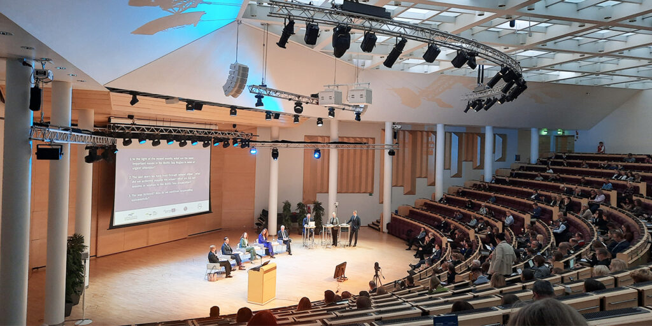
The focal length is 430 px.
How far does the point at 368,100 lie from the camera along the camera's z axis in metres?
10.4

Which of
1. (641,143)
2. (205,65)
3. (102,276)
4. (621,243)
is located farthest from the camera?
(641,143)

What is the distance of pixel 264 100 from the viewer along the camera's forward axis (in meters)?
12.6

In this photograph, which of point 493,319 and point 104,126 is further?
point 104,126

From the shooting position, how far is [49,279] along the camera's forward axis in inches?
301

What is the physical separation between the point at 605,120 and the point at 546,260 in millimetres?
17110

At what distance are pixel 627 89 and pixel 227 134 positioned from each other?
59.5 feet

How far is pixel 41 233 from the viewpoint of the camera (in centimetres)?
1149

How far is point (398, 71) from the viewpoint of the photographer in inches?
618

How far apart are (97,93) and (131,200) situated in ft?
17.0

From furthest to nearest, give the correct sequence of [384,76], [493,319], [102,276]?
[384,76] → [102,276] → [493,319]

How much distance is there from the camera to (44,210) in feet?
38.1

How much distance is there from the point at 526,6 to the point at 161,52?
7240 millimetres

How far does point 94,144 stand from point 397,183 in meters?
14.7

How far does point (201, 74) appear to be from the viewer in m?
9.54

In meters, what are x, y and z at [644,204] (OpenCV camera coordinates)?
(8.54, 1.12, 11.64)

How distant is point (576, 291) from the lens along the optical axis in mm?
4418

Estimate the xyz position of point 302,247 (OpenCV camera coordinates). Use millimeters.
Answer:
(-851, 3008, 15461)

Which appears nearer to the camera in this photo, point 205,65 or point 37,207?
point 205,65

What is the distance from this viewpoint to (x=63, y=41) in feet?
16.7

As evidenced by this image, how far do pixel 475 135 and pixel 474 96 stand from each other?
35.4ft

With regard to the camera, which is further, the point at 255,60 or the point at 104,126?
the point at 104,126

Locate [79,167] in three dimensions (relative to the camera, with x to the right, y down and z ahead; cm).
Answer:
(-576, 11, 1012)
